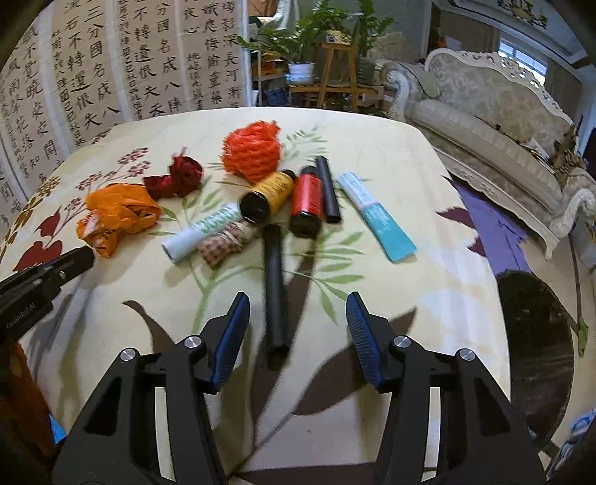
- what is distance of point (415, 145) to the camera
[centimetres]
- 28.2cm
- what is distance of point (459, 187) to the camera
[centimetres]
- 127.0cm
- what is distance of point (209, 71) to the camera
[centimetres]
- 80.6cm
- what is distance of point (349, 79) to the camera
[centimetres]
- 110.1cm
- what is distance of point (379, 387) to the camera
[centimetres]
- 6.3cm
- what is distance of point (310, 128) to the camera
[centimetres]
- 30.6cm
- What is the depth value of point (300, 100) in centimetres?
- 142.3cm
- What's the 3D distance point (310, 128) to point (209, 71) in centimetres?
- 91.8cm
